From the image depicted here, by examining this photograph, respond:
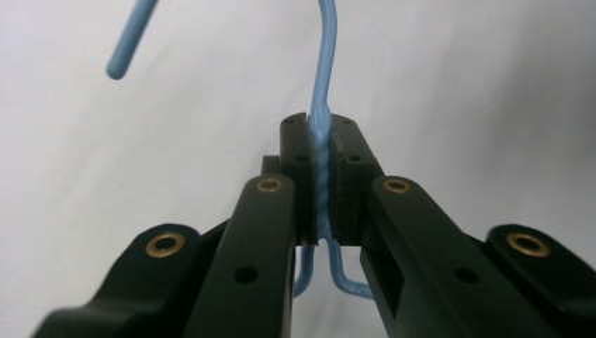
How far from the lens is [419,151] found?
171 millimetres

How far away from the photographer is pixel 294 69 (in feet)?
0.62

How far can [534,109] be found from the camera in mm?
183

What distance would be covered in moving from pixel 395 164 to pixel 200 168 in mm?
107

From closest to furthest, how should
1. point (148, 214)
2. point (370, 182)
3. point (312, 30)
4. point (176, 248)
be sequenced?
point (176, 248), point (370, 182), point (148, 214), point (312, 30)

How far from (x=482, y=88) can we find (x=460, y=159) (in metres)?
0.05

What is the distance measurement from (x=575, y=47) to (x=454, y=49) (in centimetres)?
8.2

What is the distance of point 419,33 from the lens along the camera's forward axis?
202 millimetres

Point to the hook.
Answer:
[324, 64]

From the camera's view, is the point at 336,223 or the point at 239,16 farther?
the point at 239,16

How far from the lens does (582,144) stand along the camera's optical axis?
0.574 feet

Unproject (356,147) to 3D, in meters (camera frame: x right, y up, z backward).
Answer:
(0.019, 0.007, -0.095)

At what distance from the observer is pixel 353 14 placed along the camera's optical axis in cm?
20.7

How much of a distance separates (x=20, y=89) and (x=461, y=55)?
27.5 cm

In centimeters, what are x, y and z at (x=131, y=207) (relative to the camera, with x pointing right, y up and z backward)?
(-8.6, -2.0, -15.7)

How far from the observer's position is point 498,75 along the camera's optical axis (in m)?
0.19

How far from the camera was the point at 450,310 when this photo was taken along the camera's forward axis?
0.152 feet

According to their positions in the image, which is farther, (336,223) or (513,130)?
(513,130)
